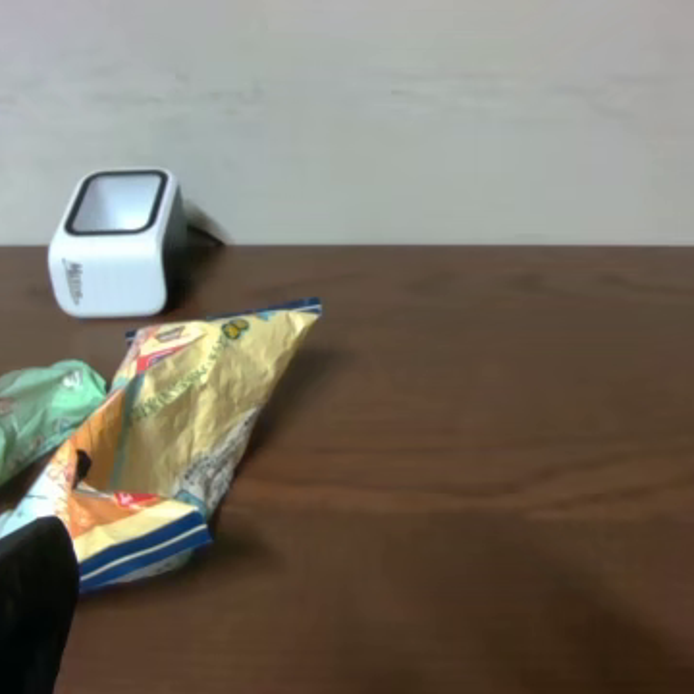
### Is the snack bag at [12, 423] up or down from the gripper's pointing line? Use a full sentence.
To aim directly at the snack bag at [12, 423], the end effector must shift, in its own frame, down.

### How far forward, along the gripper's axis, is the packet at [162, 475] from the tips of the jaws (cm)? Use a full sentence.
The remaining forward travel before the fingers are even with the packet at [162, 475] is 17.6 cm.

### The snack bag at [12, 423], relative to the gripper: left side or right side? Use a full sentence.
Horizontally, the snack bag at [12, 423] is offset from the gripper to the left.

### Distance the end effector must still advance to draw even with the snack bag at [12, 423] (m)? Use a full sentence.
The approach-axis offset between the TCP and the snack bag at [12, 423] is 0.220 m.

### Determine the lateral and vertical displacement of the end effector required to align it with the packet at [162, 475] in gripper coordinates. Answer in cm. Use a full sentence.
To center the packet at [162, 475] on the tool axis, the gripper moves 10.9 cm left and 11.2 cm down.

